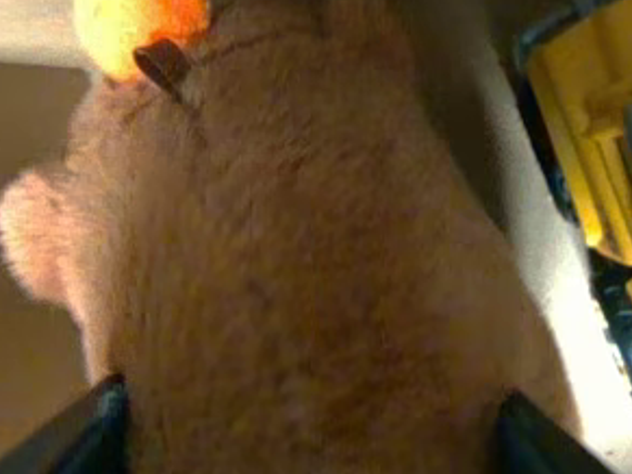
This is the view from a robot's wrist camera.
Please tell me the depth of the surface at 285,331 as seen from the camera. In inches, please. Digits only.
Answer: 3.3
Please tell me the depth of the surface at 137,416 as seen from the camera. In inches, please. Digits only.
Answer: 3.3
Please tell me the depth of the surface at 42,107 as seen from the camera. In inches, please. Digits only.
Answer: 6.0
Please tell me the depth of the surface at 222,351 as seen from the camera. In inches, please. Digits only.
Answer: 3.3
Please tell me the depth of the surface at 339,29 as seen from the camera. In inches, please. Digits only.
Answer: 4.2
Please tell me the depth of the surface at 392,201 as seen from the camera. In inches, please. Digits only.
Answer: 3.6
